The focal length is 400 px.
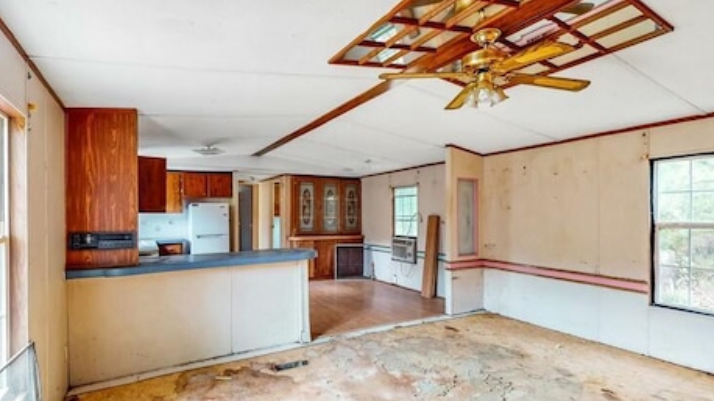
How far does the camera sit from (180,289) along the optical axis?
141 inches

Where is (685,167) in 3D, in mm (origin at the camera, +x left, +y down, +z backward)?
(-3072, -299, -3829)

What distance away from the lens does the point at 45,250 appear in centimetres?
252

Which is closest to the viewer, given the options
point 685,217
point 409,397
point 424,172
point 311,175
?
point 409,397

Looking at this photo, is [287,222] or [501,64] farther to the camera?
[287,222]

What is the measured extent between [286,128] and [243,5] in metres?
2.78

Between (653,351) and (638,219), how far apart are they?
51.0 inches

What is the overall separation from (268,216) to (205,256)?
17.6 feet

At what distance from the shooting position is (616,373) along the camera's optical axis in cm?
352

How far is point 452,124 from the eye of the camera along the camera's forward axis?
180 inches

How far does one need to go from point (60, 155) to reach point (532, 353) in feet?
14.8

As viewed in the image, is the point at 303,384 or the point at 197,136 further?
the point at 197,136

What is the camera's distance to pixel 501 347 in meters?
4.17

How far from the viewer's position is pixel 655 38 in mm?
2446

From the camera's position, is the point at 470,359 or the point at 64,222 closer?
the point at 64,222

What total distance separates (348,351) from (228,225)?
4485 mm

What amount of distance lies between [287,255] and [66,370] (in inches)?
80.8

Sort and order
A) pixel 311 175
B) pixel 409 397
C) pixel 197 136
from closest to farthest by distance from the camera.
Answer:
pixel 409 397, pixel 197 136, pixel 311 175

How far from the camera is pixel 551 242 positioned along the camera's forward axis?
16.1 ft

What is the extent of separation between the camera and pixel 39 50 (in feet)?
7.24

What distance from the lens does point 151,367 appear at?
3.41 meters

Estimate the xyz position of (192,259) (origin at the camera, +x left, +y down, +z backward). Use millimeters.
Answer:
(1530, 556, -3694)

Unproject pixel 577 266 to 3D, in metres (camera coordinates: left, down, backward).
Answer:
(-2.52, 0.76, -4.62)
